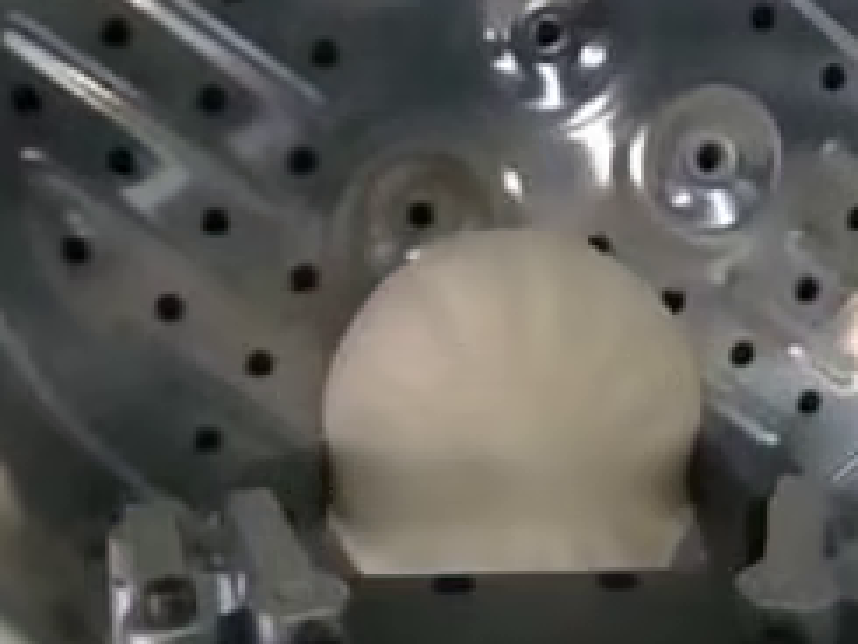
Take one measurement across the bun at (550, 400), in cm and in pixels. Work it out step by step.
Physical size ≈ 7.7 cm
Edge pixels: (323, 400), (702, 400)
Size in pixels = 702 - 323 = 379 px
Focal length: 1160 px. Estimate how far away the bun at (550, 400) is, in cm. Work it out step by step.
Distance = focal length · physical size / size in pixels = 1160 · 7.7 / 379 = 23.6 cm
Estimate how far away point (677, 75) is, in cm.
27.5
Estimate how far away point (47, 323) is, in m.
0.255
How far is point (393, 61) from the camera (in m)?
0.265
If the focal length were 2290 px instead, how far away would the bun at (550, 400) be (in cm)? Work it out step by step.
Distance = focal length · physical size / size in pixels = 2290 · 7.7 / 379 = 46.5 cm
